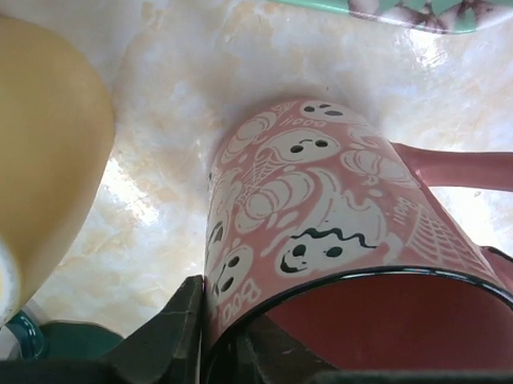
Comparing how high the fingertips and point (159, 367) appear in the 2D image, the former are higher.
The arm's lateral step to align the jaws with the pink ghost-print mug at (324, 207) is 1.1 inches to the right.
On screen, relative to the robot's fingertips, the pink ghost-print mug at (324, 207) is higher.
